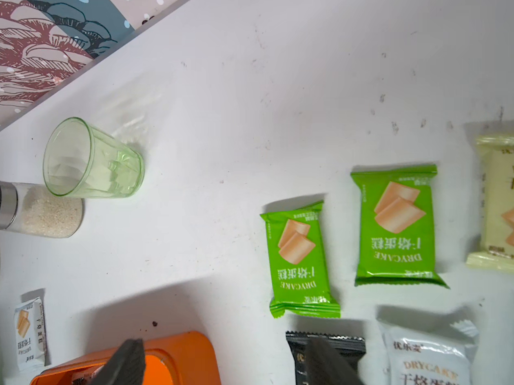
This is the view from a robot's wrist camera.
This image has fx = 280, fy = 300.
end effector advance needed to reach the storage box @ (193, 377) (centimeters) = 7.0
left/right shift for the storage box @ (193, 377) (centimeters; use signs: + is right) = -2.2
